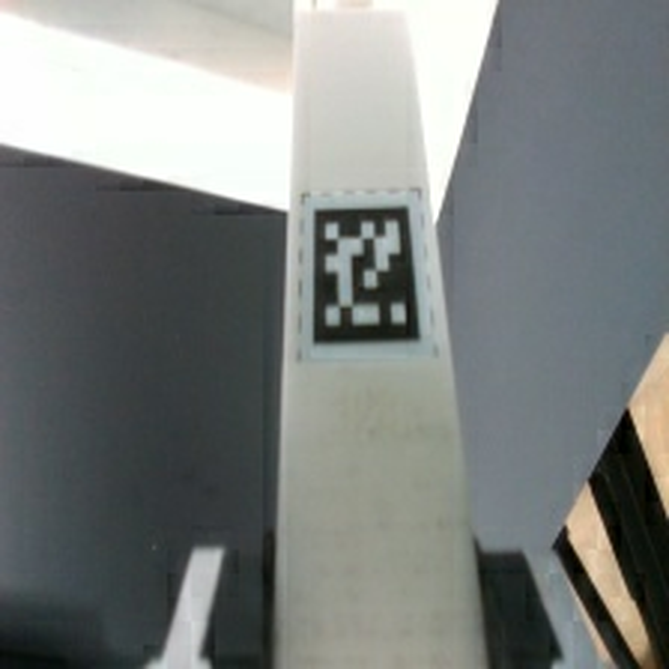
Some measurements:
Please compare the point at (440, 240) and the point at (255, 539) and say which is nearer to the camera. Reply in plain English.

Between the point at (440, 240) and the point at (255, 539), the one closer to the camera is the point at (440, 240).

Please compare the point at (64, 524) and the point at (111, 622) and say which is nearer to the camera. Reply in plain English.

Between the point at (64, 524) and the point at (111, 622), the one closer to the camera is the point at (64, 524).

The point at (111, 622) from the point at (548, 401), distance? Reply in plain English.

From the point at (111, 622) to the point at (548, 401) it is 31.3 centimetres.

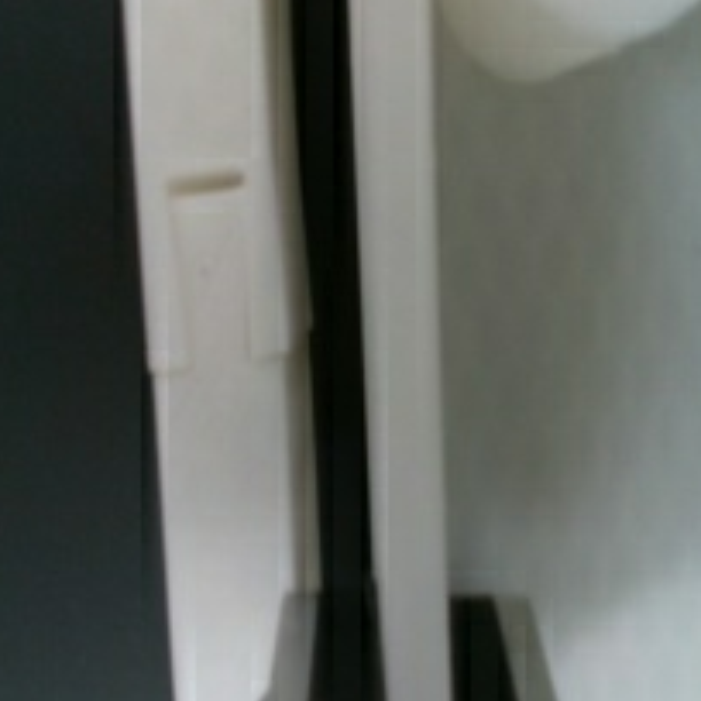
Please compare the point at (266, 173) and the point at (159, 637) and say which is nearer to the camera. Reply in plain English.

Between the point at (266, 173) and the point at (159, 637), the one closer to the camera is the point at (266, 173).

The point at (307, 324) from the point at (218, 592), distance? Reply in plain English.

From the point at (307, 324) to the point at (218, 592) it is 2.8 centimetres.

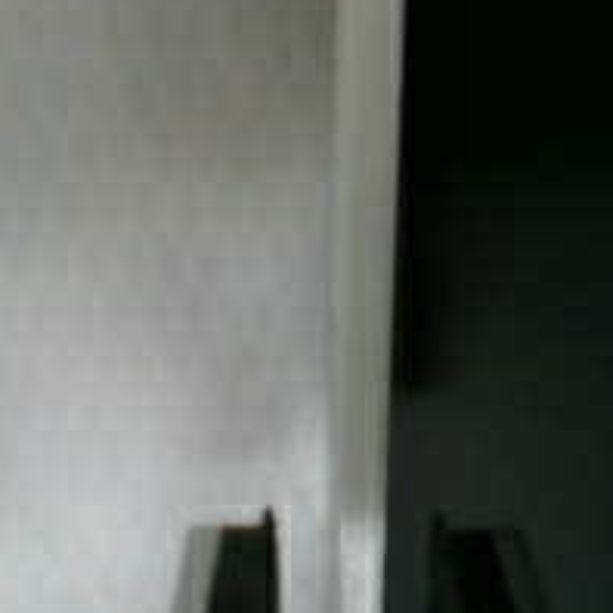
The point at (230, 26) from the point at (462, 20), distance? Reply in plain English.

From the point at (230, 26) to the point at (462, 20) it is 4.3 centimetres.

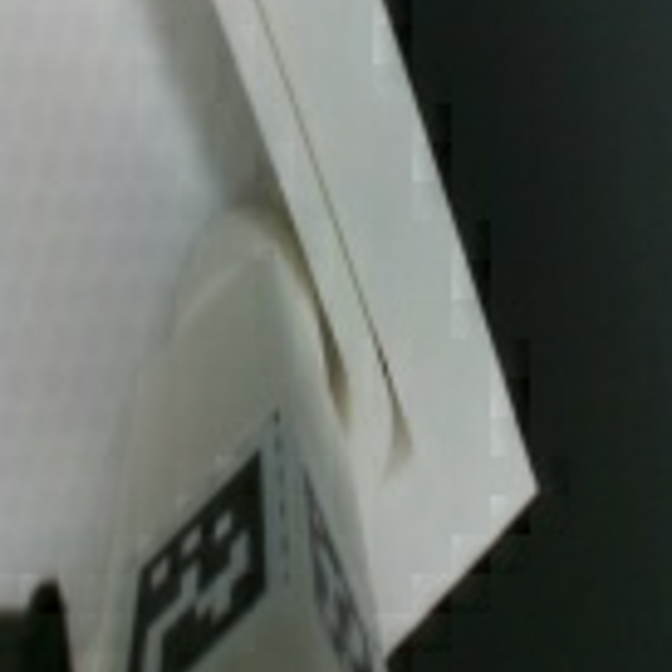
The point at (2, 85) from the point at (532, 149), distance? Reply in plain English.

From the point at (2, 85) to the point at (532, 149) it is 12.1 centimetres.

